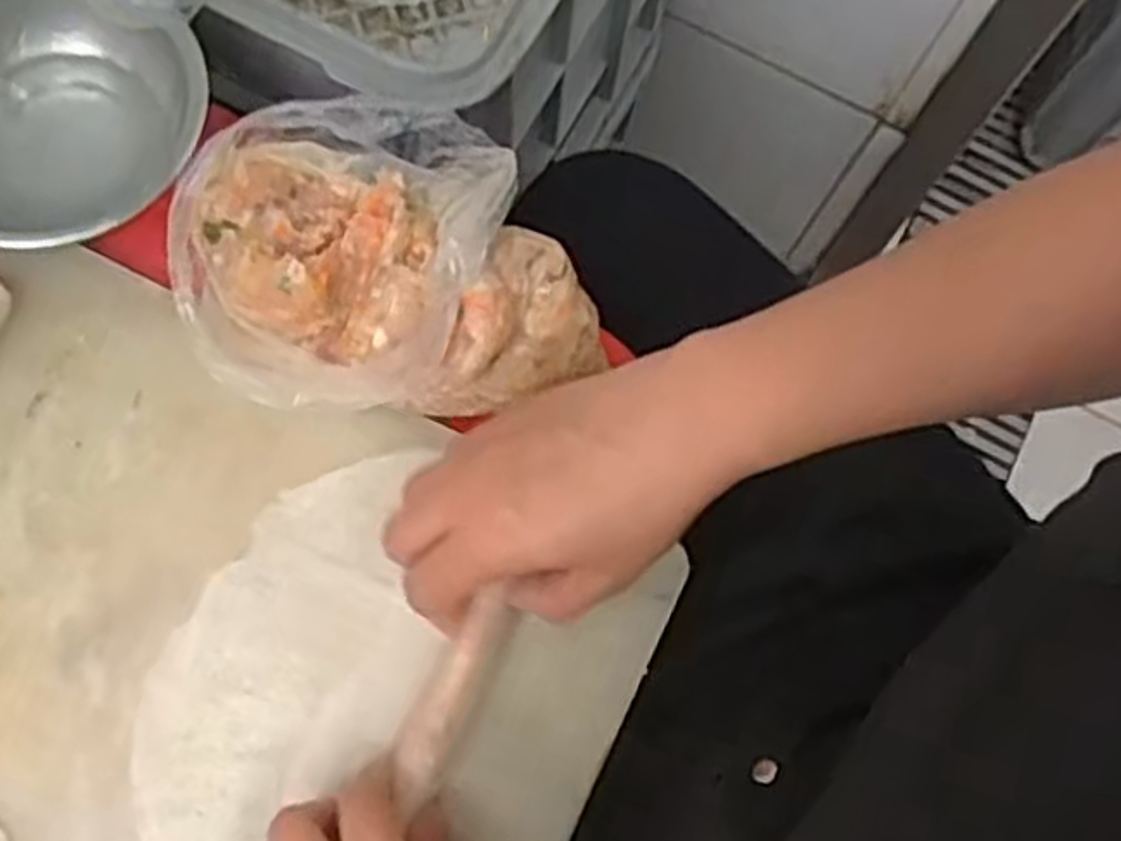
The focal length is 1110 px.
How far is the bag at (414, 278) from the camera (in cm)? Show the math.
Opposite edges: (166, 269), (576, 272)
Physical size: about 18.9 cm
Size in pixels = sqrt((576 - 166)^2 + (272 - 269)^2) = 410 px
Distance = focal length * physical size / size in pixels = 1110 * 18.9 / 410 = 51.2 cm
